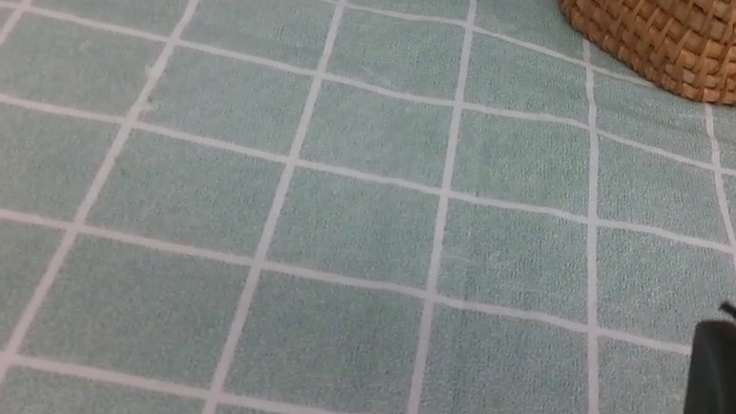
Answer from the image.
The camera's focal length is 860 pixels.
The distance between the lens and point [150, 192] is 252 mm.
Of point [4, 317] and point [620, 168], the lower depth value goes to point [4, 317].
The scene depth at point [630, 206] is 278 mm.
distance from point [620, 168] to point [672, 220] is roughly 26 mm
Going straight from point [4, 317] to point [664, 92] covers 236 mm.
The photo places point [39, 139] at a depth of 259 mm.
